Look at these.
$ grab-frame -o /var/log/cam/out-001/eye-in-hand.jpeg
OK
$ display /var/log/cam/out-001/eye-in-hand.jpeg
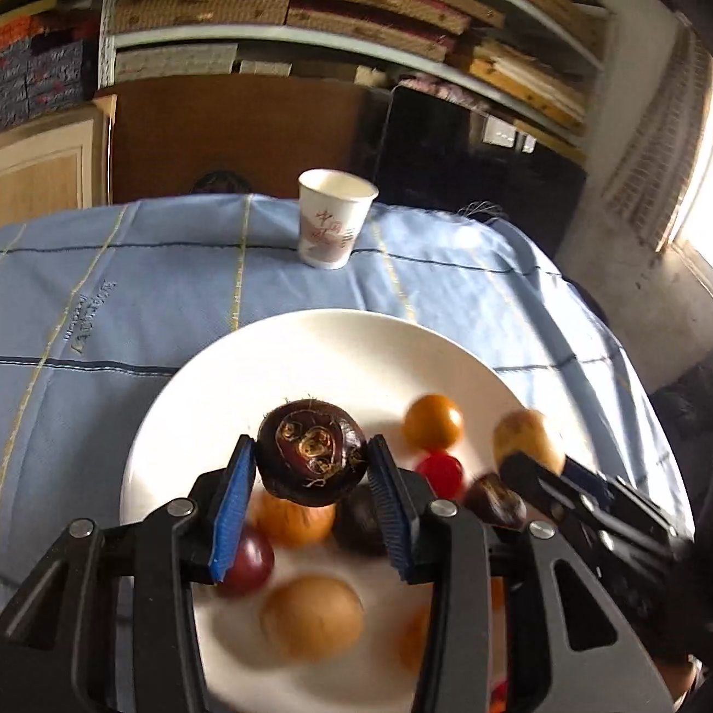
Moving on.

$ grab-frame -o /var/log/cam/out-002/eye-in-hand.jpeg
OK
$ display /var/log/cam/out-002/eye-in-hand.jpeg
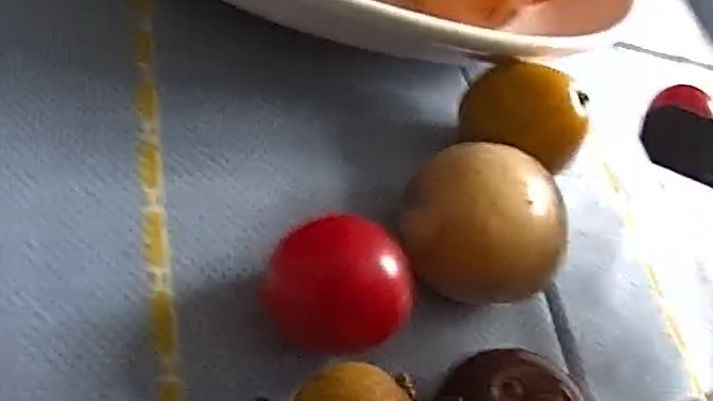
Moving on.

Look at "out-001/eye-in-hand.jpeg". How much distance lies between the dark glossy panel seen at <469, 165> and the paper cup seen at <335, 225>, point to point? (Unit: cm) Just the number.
100.7
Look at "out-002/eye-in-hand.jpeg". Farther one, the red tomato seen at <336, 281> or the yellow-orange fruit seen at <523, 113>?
yellow-orange fruit
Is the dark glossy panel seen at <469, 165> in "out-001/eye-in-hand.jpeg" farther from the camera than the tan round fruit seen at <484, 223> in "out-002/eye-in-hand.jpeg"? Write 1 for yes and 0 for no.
1
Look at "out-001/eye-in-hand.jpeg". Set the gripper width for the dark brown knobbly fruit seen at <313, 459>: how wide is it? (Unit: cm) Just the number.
3.9
